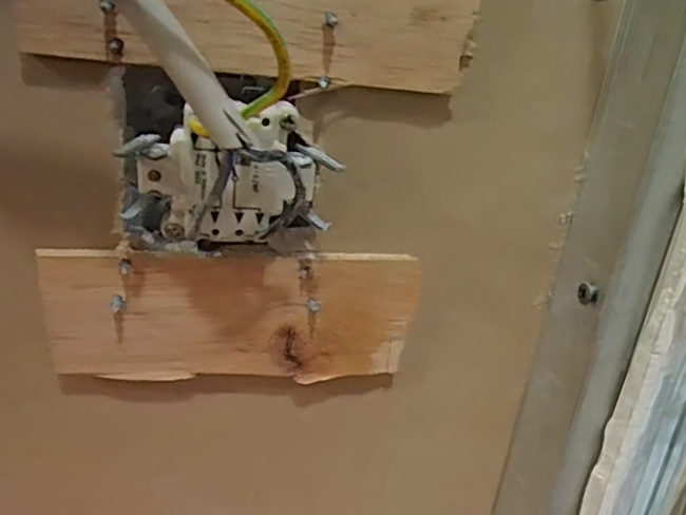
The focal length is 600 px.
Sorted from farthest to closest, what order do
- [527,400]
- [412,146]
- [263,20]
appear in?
[527,400] > [412,146] > [263,20]

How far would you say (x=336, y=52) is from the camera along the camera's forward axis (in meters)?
0.17

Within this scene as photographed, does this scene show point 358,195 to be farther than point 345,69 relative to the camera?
Yes

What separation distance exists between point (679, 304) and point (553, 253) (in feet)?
0.15

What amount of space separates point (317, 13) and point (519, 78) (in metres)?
0.07

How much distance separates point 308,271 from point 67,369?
8.6cm

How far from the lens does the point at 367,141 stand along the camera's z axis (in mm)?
191

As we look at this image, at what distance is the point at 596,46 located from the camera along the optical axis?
19.3 cm

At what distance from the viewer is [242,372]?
21.2 centimetres

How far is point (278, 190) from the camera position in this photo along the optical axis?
0.18 m

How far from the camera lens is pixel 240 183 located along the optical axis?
0.17m

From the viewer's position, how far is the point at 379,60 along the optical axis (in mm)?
176

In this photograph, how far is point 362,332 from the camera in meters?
0.21

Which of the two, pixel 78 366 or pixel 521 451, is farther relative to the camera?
pixel 521 451

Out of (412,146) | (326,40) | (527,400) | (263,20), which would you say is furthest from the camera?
(527,400)

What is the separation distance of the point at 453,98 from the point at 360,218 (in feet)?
0.16

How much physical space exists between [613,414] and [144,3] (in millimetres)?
197

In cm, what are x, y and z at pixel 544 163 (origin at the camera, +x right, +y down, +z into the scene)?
(6.9, -3.2, 20.8)

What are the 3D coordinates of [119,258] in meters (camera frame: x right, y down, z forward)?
(-0.069, 0.000, 0.186)

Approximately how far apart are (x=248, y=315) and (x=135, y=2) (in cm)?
10.5

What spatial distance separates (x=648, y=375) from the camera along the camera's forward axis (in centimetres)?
19.9

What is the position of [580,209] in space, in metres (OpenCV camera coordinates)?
(0.084, -0.017, 0.213)
